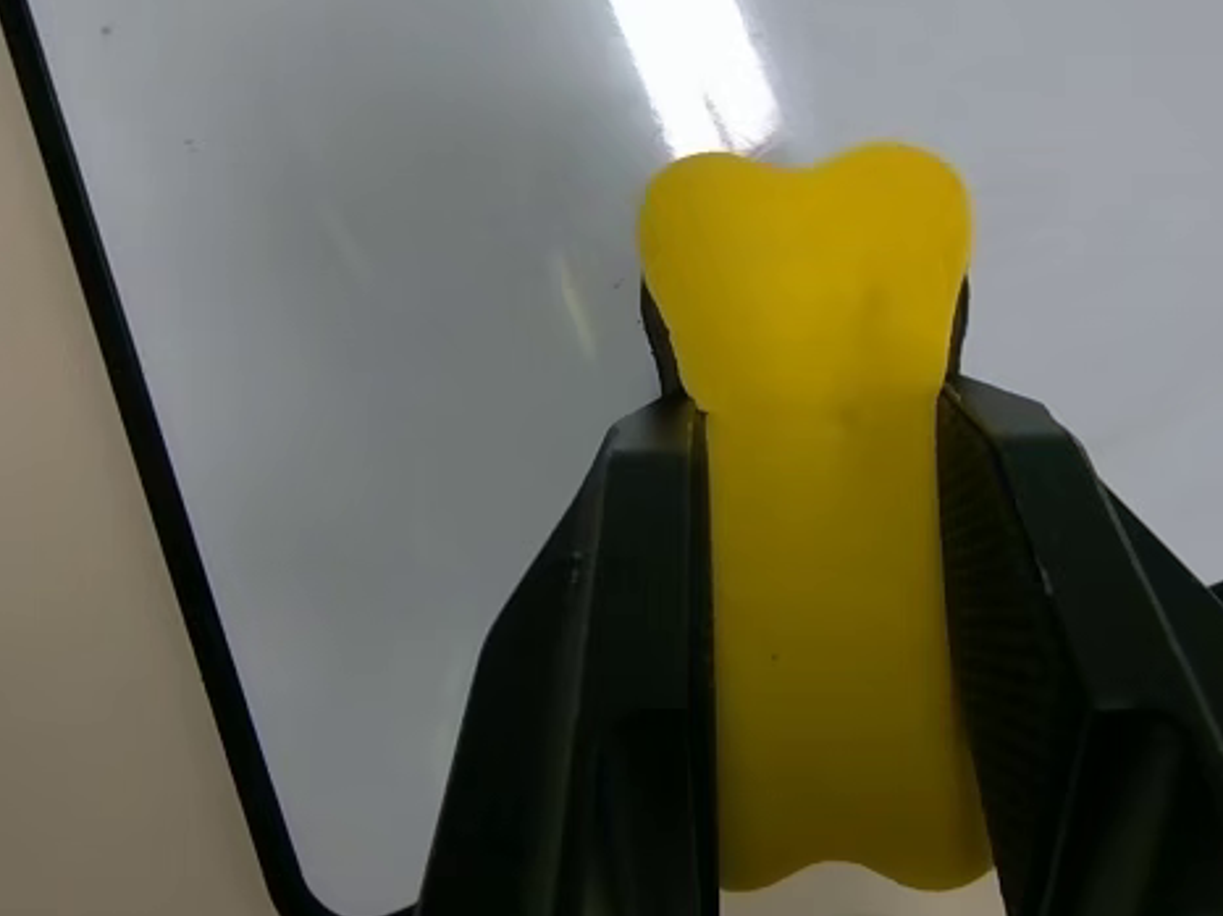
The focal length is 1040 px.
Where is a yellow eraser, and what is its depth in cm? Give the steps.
Pixel: (809, 358)
Edges: (803, 168), (824, 861)
Span in the image = sqrt((824 - 803)^2 + (861 - 168)^2) = 693 px
Physical span: about 5.9 cm
Distance from the camera = focal length * physical span / span in the image = 1040 * 5.9 / 693 = 8.9 cm
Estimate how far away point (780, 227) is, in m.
0.095
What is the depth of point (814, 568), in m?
0.086
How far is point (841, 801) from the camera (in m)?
0.080
